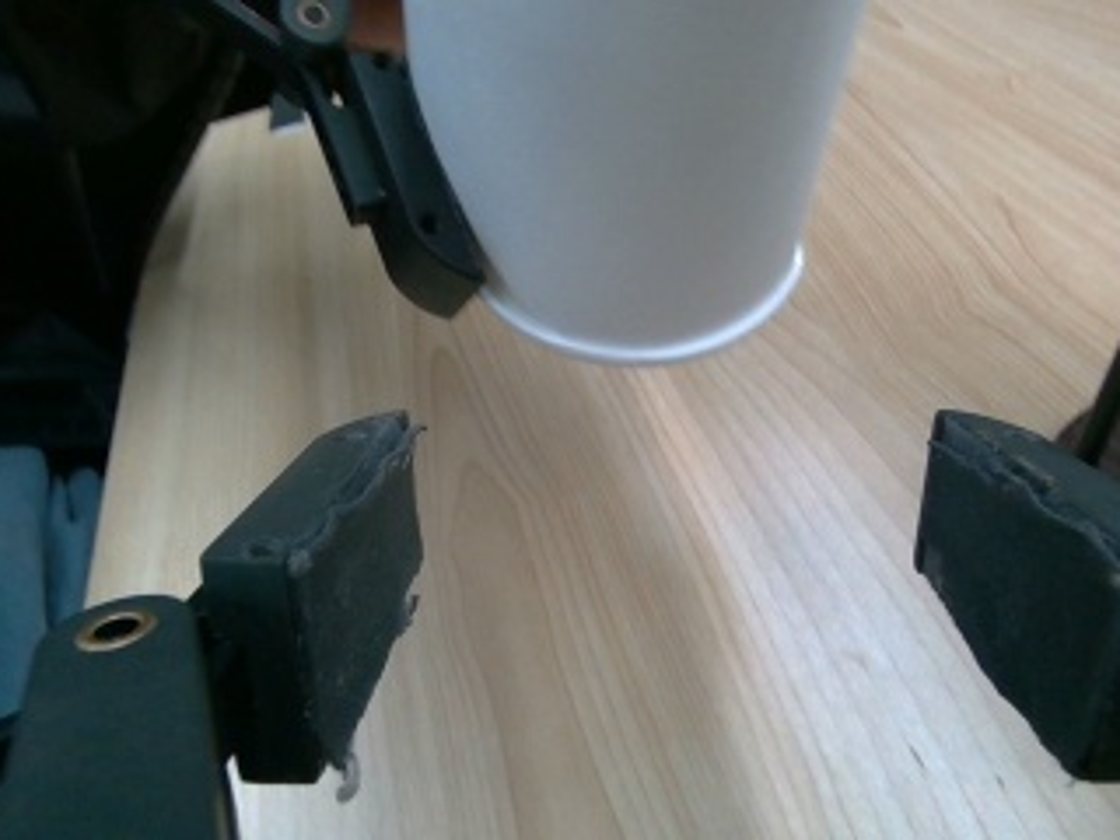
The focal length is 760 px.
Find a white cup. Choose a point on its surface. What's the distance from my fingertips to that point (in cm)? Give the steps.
Where the fingertips would meet: pixel (666, 478), depth ≈ 11.2 cm
White cup: pixel (628, 113), depth ≈ 9.9 cm
Ahead = object depth - fingertip depth = 9.9 - 11.2 = -1.3 cm
Right of the fingertips ≈ -0.6 cm
Down from the fingertips ≈ -4.9 cm
Total distance = √(ahead² + right² + down²) = √((-1.3)² + (-0.6)² + (-4.9)²) = 5.1 cm
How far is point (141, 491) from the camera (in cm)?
26.2
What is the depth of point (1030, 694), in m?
0.078
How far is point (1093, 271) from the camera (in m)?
0.263
